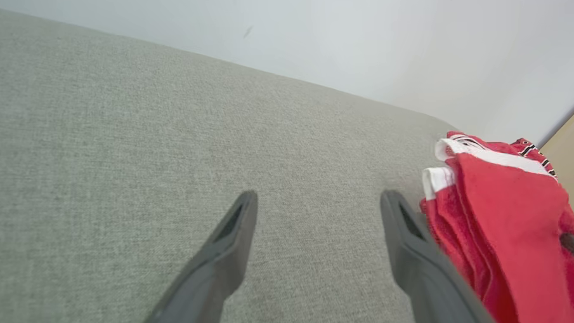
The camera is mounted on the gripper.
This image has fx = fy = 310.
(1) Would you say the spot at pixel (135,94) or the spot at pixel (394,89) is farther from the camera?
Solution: The spot at pixel (394,89) lies farther out.
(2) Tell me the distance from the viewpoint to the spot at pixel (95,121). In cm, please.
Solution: 18.5 centimetres from the camera.
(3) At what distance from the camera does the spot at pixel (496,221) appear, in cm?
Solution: It's about 18.7 centimetres away.
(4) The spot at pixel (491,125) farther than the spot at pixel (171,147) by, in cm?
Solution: I'd say 67.5 centimetres.
